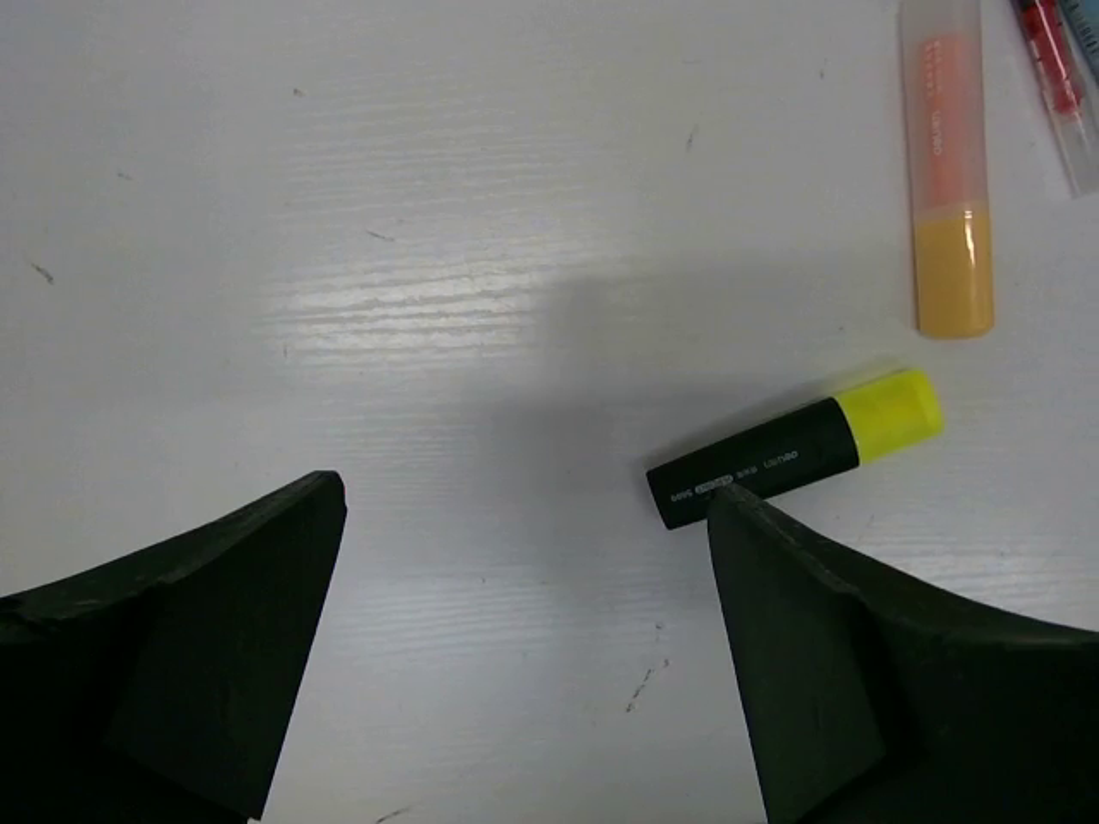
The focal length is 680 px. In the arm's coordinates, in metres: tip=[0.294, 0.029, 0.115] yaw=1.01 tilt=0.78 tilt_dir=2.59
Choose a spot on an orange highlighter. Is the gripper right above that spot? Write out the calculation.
Orange highlighter: pixel (940, 30)
Spot straight below the gripper: (538, 434)
Gap right in the image ≈ 0.139 m
Gap up in the image ≈ 0.144 m
Image right, in the arm's axes = (cos(yaw), sin(yaw)) = (cos(1.01), sin(1.01)) = (0.532, 0.847)
Image up, in the arm's axes = (-sin(yaw), cos(yaw)) = (-0.847, 0.532)
Move = gap right × image right + gap up × image up = 0.139 × (0.532, 0.847) + 0.144 × (-0.847, 0.532) = (-0.048, 0.194) m
Target = tip + move = (0.294, 0.029) + (-0.048, 0.194) = (0.246, 0.223) m
Distance to move = √((-0.048)² + 0.194²) = 0.200 m
Lined up (within 0.02 m)? 0.200 ≥ 0.02, so no
